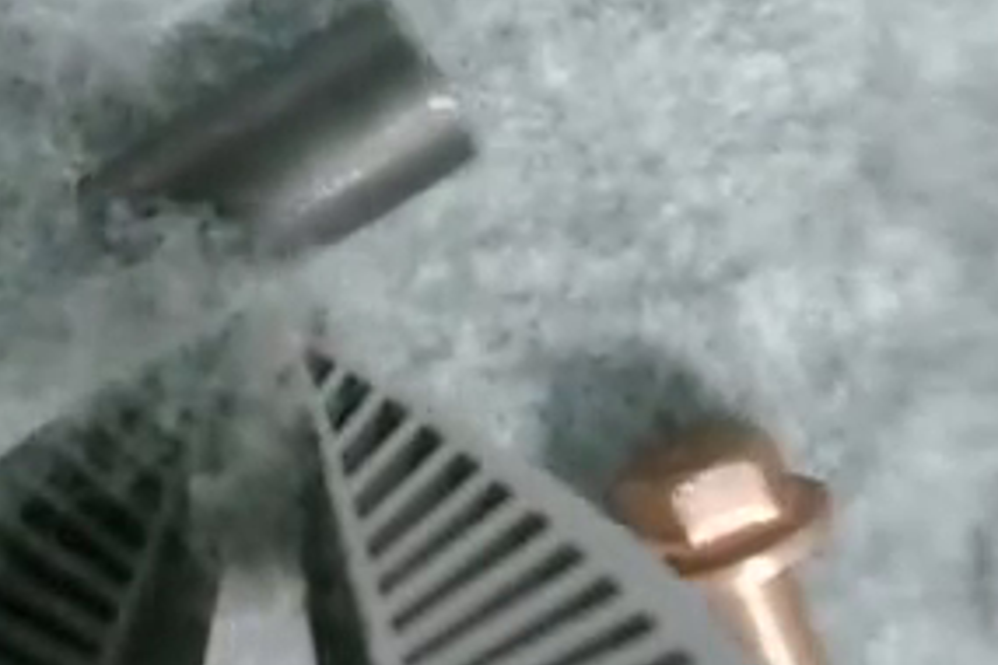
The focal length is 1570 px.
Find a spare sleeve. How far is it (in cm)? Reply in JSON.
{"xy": [302, 127], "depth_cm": 13.8}
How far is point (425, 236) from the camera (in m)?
0.151
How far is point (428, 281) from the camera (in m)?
0.151
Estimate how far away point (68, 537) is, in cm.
10.9
